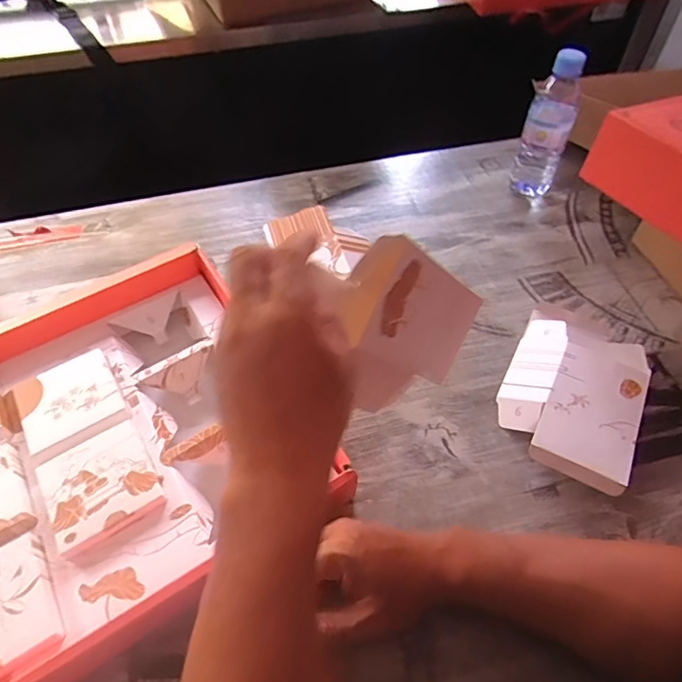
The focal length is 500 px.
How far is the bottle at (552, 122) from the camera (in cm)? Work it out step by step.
Endpoints: (575, 48), (525, 197)
Physical span ≈ 20.9 cm
Span in pixels = √((575 − 525)² + (197 − 48)²) = 157 px
Distance from the camera = focal length × physical span / span in pixels = 500 × 20.9 / 157 = 66.6 cm
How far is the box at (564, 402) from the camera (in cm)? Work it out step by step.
Endpoints: (507, 370), (639, 429)
Physical span ≈ 14.8 cm
Span in pixels = √((639 − 507)² + (429 − 370)²) = 145 px
Distance from the camera = focal length × physical span / span in pixels = 500 × 14.8 / 145 = 51.0 cm
